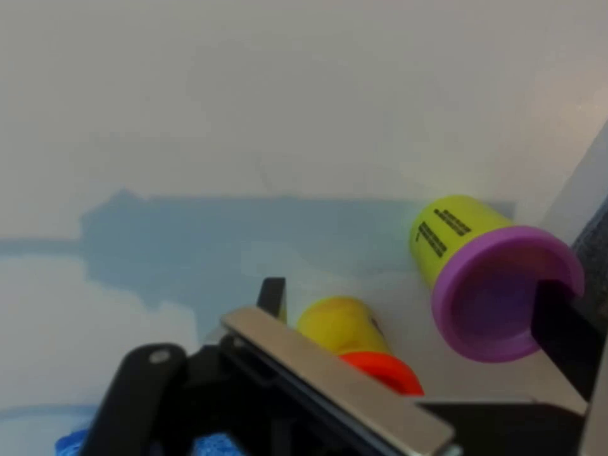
[request] Which has more distance from the camera: the purple-lidded container at [481, 272] or the red-lidded container at [342, 326]? Answer in a sentence.
[reply] Between the red-lidded container at [342, 326] and the purple-lidded container at [481, 272], the more distant from the lens is the red-lidded container.
[request] Estimate depth: the spot at [502, 275]. Answer in a sentence.
[reply] The spot at [502, 275] has a depth from the camera of 15.7 centimeters.
[request] From the camera, how far is the spot at [72, 224]? Answer in a sentence.
[reply] Along the camera's viewing axis, the spot at [72, 224] is 18.3 centimeters out.
[request] I'd like the distance from the camera to the spot at [307, 297]. Answer in a sentence.
[reply] The distance between the lens and the spot at [307, 297] is 20.5 centimeters.
[request] At what distance from the camera does the spot at [576, 92] appear? Answer in a sentence.
[reply] The distance from the camera to the spot at [576, 92] is 17.7 centimeters.
[request] Tell me if the spot at [24, 137] is beyond 30 centimeters from the camera. Yes or no?
[reply] No
